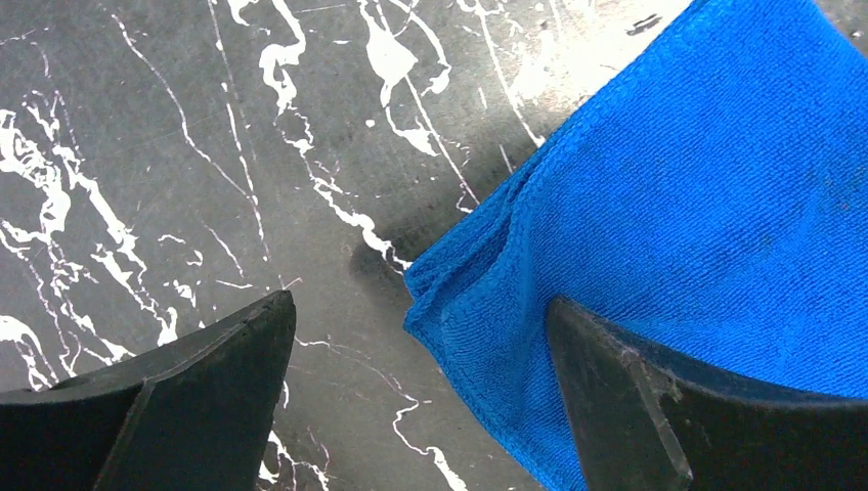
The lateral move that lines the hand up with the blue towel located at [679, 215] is 3.1 in to the right.
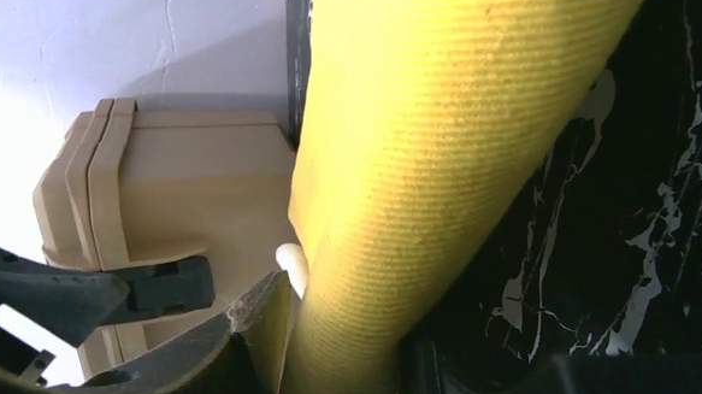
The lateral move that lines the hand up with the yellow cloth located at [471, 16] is 0.9 in to the right.
